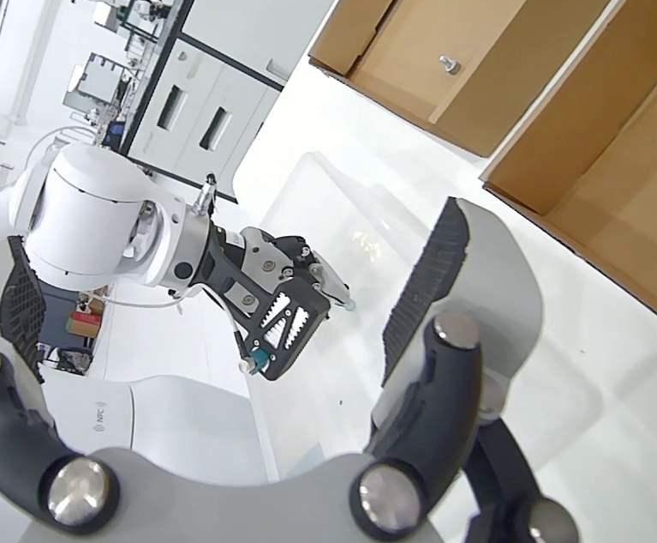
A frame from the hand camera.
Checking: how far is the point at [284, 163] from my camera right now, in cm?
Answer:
About 68.3 cm from the camera.
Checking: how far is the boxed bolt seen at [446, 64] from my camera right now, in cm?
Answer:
About 42.4 cm from the camera.
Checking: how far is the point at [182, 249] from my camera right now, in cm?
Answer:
About 30.9 cm from the camera.
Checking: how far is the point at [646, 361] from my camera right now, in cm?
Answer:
About 26.0 cm from the camera.
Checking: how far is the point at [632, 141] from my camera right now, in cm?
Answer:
About 28.8 cm from the camera.
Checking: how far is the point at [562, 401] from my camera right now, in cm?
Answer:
About 28.7 cm from the camera.
